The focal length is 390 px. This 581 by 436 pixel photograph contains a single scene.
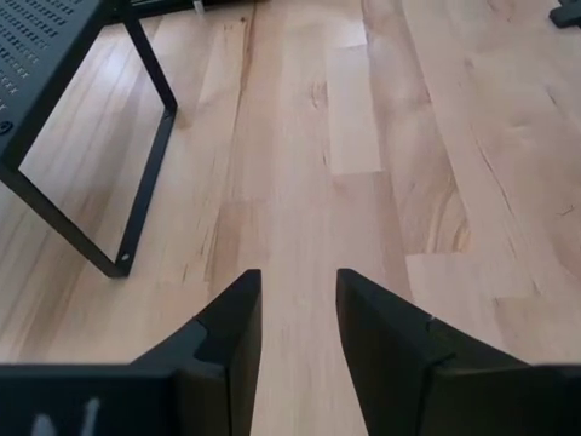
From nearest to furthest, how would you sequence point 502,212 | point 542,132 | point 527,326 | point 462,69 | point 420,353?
point 420,353 → point 527,326 → point 502,212 → point 542,132 → point 462,69

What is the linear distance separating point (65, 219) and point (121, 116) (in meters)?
0.23

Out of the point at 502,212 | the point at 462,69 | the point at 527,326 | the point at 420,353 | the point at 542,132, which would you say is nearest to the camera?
the point at 420,353

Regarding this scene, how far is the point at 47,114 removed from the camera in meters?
0.23

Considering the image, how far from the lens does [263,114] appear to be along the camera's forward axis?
0.40m

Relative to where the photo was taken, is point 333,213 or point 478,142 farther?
point 478,142

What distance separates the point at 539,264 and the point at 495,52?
0.24 metres

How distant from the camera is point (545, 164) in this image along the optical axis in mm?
308

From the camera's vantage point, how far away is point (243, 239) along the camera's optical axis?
0.31 m

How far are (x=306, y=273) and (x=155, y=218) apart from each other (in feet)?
0.47

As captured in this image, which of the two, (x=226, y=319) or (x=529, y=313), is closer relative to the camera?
(x=226, y=319)

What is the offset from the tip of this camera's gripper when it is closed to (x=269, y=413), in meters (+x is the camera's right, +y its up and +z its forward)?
(-0.016, -0.095, 0.119)

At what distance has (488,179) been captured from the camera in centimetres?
30.7

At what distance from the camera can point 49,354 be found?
272 millimetres

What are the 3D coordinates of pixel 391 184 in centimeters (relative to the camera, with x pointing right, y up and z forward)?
(8.0, 2.6, 31.8)

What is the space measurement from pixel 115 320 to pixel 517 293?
27.3cm

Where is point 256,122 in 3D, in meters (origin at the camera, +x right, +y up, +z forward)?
(-0.035, 0.094, 0.390)

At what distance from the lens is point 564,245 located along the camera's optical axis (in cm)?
26.7

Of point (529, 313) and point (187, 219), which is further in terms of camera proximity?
point (187, 219)

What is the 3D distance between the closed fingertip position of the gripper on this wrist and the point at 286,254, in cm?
18.3

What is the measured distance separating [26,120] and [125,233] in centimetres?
13.7

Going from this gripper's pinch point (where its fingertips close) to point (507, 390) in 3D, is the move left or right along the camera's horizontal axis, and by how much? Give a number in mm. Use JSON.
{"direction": "right", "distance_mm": 21}

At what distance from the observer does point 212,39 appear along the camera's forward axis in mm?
507

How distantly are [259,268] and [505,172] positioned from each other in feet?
0.66

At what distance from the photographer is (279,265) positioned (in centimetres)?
28.8

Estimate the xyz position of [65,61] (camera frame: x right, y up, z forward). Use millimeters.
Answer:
(-145, 101, 243)

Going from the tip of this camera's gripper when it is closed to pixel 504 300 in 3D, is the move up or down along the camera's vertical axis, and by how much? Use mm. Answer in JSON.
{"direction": "down", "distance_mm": 31}
